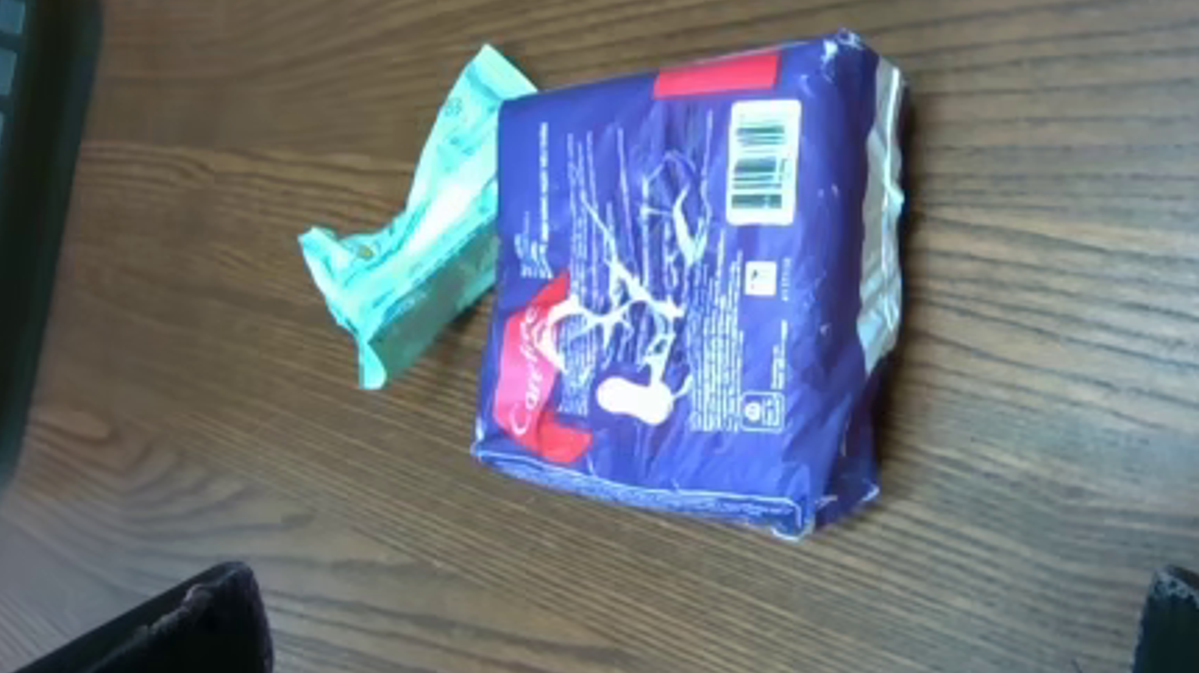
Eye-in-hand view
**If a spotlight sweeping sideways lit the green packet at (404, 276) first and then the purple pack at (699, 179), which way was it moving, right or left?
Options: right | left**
right

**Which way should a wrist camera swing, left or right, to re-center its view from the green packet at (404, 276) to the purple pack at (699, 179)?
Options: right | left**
right

